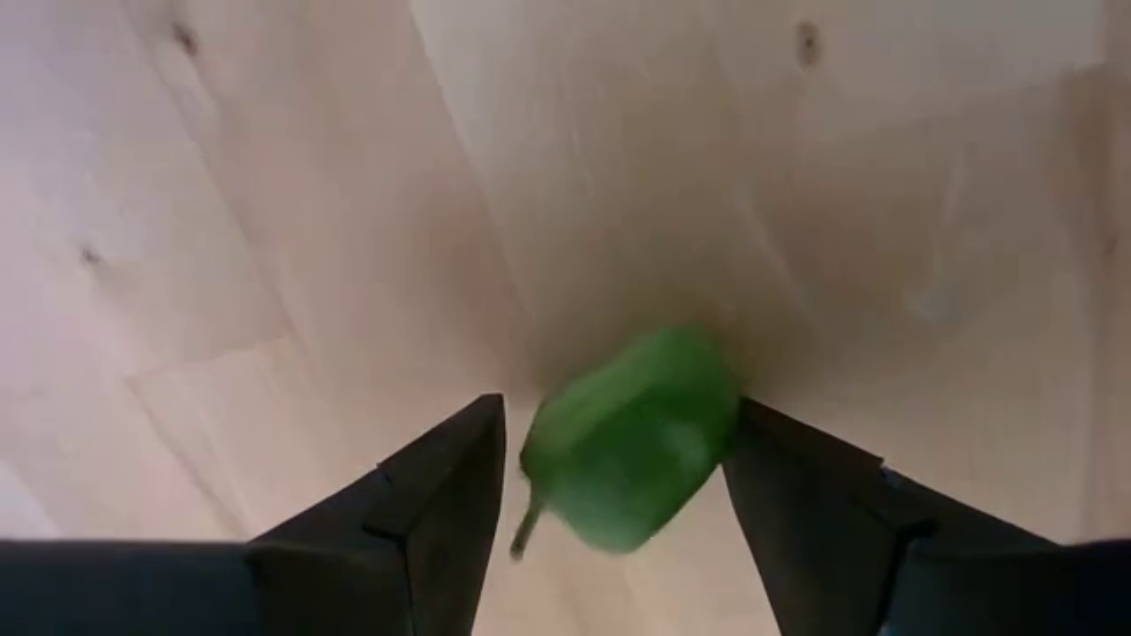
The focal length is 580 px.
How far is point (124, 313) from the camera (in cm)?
12.3
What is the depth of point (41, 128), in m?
0.11
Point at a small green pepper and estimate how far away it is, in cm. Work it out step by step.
Location: (628, 433)
Opposite edges: (569, 385), (667, 522)
Span in pixels = √((667 − 569)² + (522 − 385)²) = 168 px
Real span ≈ 2.8 cm
Distance = focal length × real span / span in pixels = 580 × 2.8 / 168 = 9.7 cm
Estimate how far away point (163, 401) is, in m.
0.13
